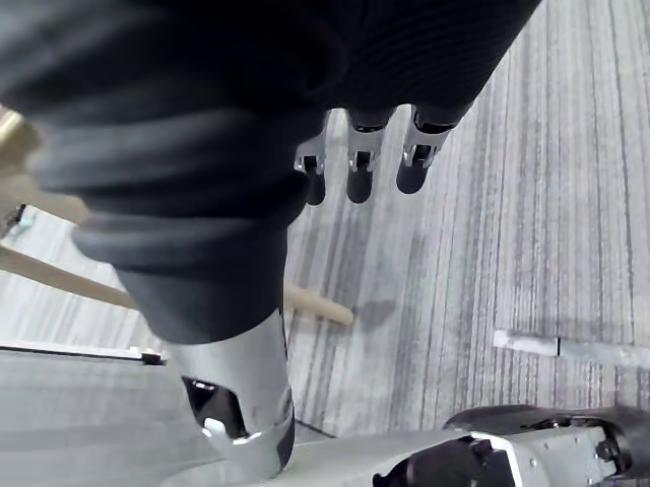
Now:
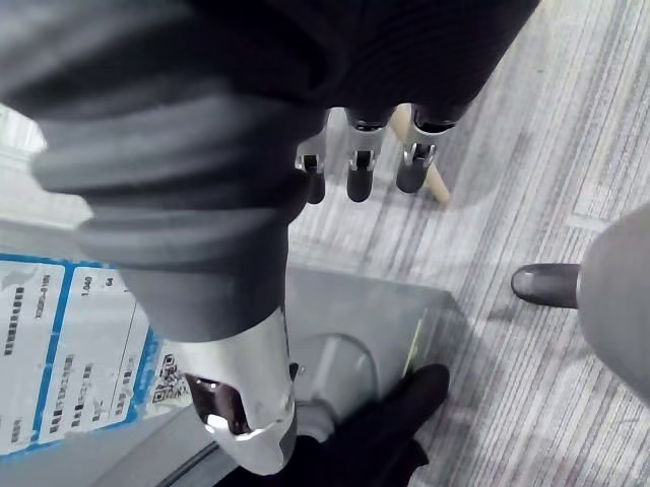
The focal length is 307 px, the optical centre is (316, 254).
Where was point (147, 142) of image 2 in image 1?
moved
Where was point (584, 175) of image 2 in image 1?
[495, 275]
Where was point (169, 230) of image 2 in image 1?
moved
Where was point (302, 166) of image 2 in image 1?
on the gripper
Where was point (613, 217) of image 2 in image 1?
[548, 328]
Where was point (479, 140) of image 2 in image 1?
[375, 248]
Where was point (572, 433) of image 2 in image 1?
out of view
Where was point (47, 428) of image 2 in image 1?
out of view
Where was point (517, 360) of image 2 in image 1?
out of view
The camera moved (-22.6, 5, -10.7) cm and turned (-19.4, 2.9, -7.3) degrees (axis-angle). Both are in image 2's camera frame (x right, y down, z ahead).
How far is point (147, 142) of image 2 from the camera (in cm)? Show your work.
Match in image 1: it moved, so can't triangulate
Depth ≈ 4.0 cm
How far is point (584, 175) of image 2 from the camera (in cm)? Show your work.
Match in image 1: (495, 275)
Lens distortion: small
With the camera's turn undone = (495, 275) rotated by (19.4, -2.9, 7.3) degrees = (481, 192)
Parallax in x = 481 - 584 = -103 px
Pixels from centre = 481 - 316 = 165 px
Depth = (focal length × move right - pixels from centre × move ahead) / parallax = (307 × (-22.6) - 165 × (-10.7)) / (-103) = (-6938.2 - (-1765.5)) / (-103) = -5172.7 / (-103) = 50.2 cm
